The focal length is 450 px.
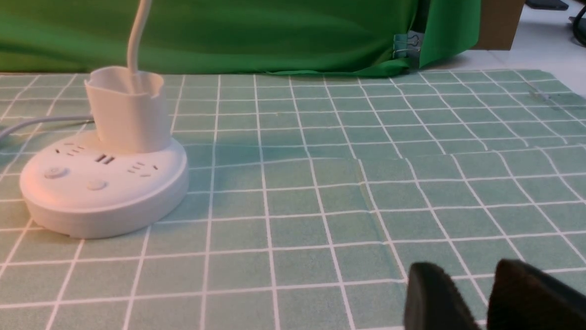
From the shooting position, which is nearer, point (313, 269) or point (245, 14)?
point (313, 269)

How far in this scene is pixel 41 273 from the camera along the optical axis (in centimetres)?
31.6

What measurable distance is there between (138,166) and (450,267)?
0.856 feet

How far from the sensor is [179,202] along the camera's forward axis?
383 mm

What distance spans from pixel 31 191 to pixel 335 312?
249 mm

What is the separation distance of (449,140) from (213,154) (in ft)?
0.816

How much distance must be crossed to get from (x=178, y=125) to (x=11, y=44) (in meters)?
0.268

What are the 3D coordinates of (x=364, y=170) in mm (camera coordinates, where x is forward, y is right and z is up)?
(432, 68, -6)

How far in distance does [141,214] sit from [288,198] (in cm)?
12.2

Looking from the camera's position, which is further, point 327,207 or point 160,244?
point 327,207

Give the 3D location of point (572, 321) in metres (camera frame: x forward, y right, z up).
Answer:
(0.091, 0.057, -0.032)

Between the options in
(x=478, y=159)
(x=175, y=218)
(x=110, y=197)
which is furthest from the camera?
(x=478, y=159)

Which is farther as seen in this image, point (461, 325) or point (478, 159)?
point (478, 159)

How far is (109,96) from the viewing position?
1.221ft

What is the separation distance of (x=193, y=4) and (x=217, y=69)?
85 mm

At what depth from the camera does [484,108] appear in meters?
0.546

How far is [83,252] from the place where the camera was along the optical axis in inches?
13.19

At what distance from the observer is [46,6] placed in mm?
564

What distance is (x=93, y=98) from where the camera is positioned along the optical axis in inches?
15.09

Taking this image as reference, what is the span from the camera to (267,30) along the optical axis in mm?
589

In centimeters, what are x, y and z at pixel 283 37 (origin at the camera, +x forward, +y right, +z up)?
(59.6, -1.3, 16.7)

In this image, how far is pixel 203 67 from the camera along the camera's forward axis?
0.603 m

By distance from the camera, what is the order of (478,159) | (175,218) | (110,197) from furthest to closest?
(478,159), (175,218), (110,197)
